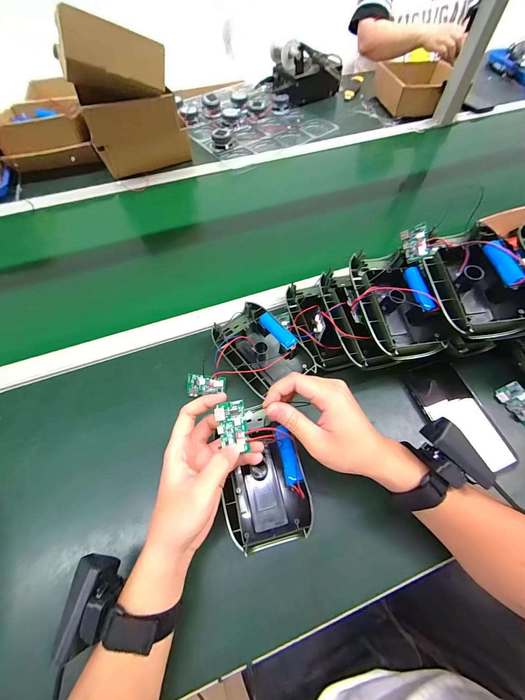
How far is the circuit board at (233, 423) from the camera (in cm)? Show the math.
Endpoints: (235, 400), (241, 453)
Actual size ≈ 5.6 cm
Size in the image = √((241 − 235)² + (453 − 400)²) = 53 px
Focal length ≈ 290 px
Distance = focal length × actual size / size in the image = 290 × 5.6 / 53 = 30.6 cm
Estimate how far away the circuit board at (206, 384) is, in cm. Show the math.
Endpoints: (186, 385), (225, 385)
Actual size ≈ 5.7 cm
Size in the image = 225 − 186 = 39 px
Distance = focal length × actual size / size in the image = 290 × 5.7 / 39 = 42.4 cm
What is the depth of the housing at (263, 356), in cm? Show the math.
Endpoints: (215, 324), (263, 398)
Actual size ≈ 13.3 cm
Size in the image = √((263 − 215)² + (398 − 324)²) = 88 px
Distance = focal length × actual size / size in the image = 290 × 13.3 / 88 = 43.8 cm
